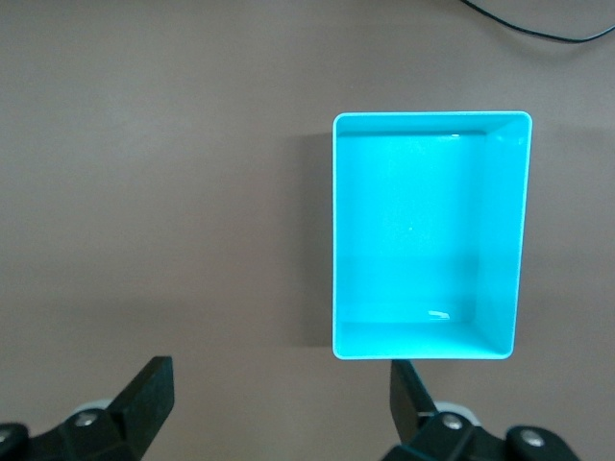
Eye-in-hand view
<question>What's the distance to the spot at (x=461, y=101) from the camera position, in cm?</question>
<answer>54.3 centimeters.</answer>
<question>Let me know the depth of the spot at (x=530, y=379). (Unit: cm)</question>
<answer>60.4 centimeters.</answer>
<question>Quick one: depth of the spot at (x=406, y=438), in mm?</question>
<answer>121 millimeters.</answer>
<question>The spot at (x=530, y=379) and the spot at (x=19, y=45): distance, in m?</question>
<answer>0.948 meters.</answer>
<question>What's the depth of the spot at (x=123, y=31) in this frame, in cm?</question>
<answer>53.9 centimeters.</answer>
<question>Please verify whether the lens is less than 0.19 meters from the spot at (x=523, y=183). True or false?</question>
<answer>False.</answer>
